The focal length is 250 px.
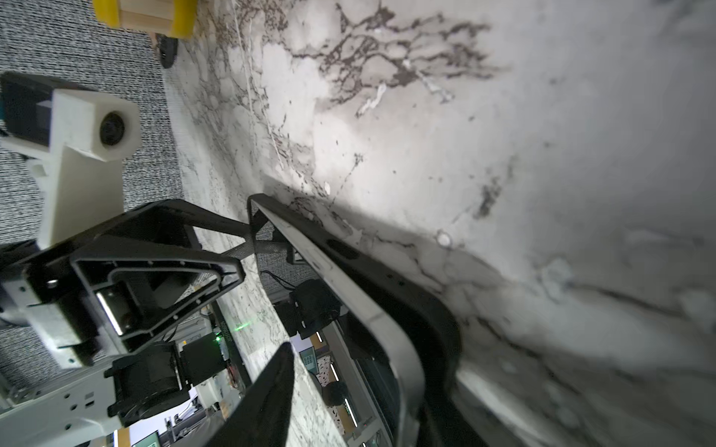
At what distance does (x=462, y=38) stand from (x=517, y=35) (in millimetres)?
12

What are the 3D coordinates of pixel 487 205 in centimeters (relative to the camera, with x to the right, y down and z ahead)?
(3.6, -0.2, 6.4)

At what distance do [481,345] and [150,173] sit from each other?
0.665m

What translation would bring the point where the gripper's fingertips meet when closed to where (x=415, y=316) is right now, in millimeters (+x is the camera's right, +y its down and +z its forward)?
(22, -22, -18)

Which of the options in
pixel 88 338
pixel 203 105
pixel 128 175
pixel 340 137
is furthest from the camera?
pixel 128 175

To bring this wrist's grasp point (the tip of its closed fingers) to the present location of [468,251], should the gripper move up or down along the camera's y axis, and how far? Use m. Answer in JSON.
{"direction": "up", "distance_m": 0.041}

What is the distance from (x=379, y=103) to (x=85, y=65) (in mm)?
599

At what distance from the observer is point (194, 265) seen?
0.147 m

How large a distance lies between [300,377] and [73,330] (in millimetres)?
141

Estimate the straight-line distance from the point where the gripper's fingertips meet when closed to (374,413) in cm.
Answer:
4.0

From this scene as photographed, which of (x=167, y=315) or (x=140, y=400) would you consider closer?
(x=167, y=315)

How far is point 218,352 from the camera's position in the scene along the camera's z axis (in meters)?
0.421

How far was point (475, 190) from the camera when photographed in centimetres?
6.5

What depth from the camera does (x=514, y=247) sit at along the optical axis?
2.40 inches

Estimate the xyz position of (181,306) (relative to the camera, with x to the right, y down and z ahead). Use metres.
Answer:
(-0.100, 0.051, 0.151)

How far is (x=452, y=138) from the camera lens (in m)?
0.067

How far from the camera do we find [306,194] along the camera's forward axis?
0.133 meters

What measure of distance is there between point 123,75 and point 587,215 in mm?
647

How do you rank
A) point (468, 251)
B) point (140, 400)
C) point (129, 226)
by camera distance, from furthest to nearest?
point (140, 400) > point (129, 226) > point (468, 251)

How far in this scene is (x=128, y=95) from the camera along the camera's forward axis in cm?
46.6

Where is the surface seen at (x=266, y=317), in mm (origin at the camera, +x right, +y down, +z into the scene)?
(-78, 92, 241)

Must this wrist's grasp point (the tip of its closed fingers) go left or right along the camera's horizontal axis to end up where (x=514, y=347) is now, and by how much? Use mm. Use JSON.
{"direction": "right", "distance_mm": 45}

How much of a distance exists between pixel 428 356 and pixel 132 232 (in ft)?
0.631

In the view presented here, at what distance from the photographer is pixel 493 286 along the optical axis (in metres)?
0.067

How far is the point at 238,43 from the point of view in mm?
160

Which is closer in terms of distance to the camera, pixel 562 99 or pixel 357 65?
pixel 562 99

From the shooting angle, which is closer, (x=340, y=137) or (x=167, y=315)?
(x=340, y=137)
